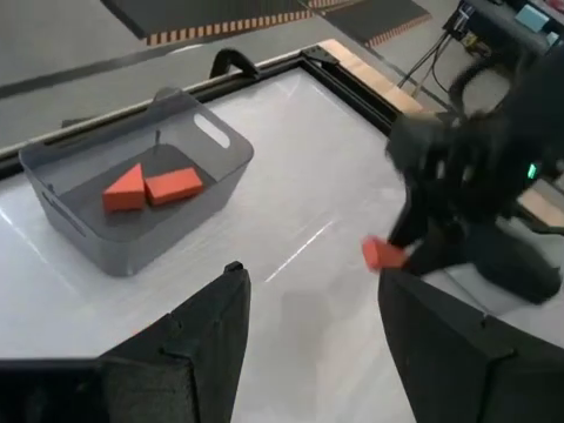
### Depth of point (287, 321) from the viewer? Measure in millimetres.
404

### How far from the camera would you say point (451, 301) is? Measure in millimetres.
81

### how far is point (220, 45) from point (375, 176) in real life
Measure in millimetres.
1923

### Between point (287, 321) and point (272, 101), how far is it? Measure in millimetres.
373

